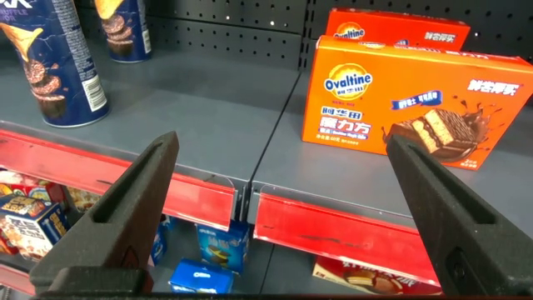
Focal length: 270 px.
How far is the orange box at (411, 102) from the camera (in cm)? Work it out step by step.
True span ≈ 17.6 cm
Endpoints: (309, 90), (514, 116)
Span in pixels = √((514 - 309)² + (116 - 90)²) = 207 px
Depth = focal length × true span / span in pixels = 270 × 17.6 / 207 = 23.0 cm
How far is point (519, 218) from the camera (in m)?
0.227
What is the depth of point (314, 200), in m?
0.232
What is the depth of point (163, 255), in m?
0.624
